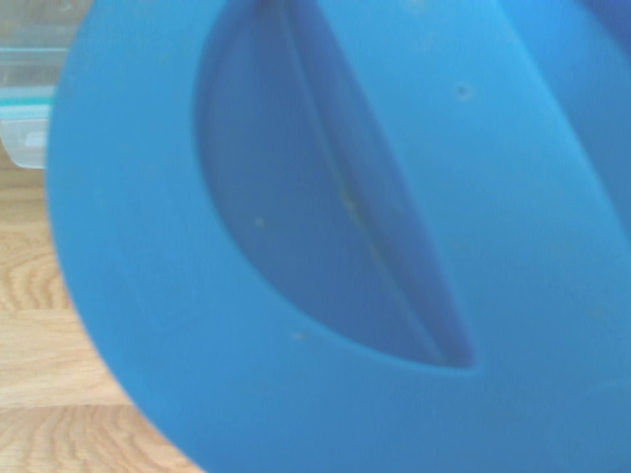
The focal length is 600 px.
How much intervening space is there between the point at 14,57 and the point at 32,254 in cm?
11.0

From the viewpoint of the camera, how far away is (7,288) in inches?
12.94

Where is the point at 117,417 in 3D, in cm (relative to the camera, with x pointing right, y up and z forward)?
(-10.3, -9.7, 31.3)

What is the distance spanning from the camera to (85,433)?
0.310 m

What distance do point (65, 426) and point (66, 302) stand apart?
6.5cm

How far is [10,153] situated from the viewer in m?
0.294

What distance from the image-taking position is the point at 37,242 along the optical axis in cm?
33.7

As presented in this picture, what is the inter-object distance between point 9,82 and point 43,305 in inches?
4.87

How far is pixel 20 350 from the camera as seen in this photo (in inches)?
12.59

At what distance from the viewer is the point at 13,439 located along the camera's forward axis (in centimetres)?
30.7

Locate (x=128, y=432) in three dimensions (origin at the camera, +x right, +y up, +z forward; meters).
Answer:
(-0.097, -0.104, 0.312)

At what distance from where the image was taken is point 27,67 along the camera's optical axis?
333 mm

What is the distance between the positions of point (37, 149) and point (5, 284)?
83mm

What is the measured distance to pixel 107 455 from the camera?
30.8cm

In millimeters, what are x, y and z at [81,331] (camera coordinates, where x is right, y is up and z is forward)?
(-127, -54, 325)

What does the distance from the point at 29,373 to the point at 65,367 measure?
0.73 inches

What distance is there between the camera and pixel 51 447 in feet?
1.008

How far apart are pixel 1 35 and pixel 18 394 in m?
0.199
